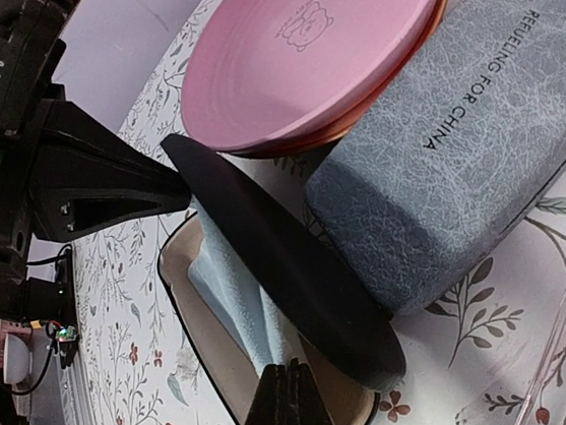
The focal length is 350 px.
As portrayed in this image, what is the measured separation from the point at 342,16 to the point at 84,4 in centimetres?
45.8

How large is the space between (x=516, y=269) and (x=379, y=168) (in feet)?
0.204

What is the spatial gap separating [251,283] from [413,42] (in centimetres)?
11.1

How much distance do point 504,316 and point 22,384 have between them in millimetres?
912

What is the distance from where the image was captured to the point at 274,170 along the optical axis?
0.204 m

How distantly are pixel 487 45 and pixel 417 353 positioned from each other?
11.5cm

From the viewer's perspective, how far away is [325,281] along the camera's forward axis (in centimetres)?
8.9

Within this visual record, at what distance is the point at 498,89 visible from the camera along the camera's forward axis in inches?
3.54

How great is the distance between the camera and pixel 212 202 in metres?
0.109

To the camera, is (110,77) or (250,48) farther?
(110,77)

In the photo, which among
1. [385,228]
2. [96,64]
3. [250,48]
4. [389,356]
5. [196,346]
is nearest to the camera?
[389,356]

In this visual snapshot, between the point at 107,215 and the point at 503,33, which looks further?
the point at 107,215

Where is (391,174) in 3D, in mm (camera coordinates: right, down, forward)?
(36, -12, 110)

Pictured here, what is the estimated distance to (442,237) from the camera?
9.3cm

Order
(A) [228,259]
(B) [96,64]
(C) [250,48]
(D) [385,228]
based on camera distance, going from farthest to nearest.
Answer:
(B) [96,64]
(C) [250,48]
(A) [228,259]
(D) [385,228]

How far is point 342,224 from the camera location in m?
0.119

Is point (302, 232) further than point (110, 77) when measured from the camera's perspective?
No

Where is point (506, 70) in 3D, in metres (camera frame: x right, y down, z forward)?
(0.072, -0.045, 0.089)

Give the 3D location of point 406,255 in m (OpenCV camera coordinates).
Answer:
(0.037, 0.013, 0.099)

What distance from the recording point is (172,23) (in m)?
0.492

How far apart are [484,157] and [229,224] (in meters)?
0.078

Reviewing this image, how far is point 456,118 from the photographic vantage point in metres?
0.099

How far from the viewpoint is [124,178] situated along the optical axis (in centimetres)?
14.2
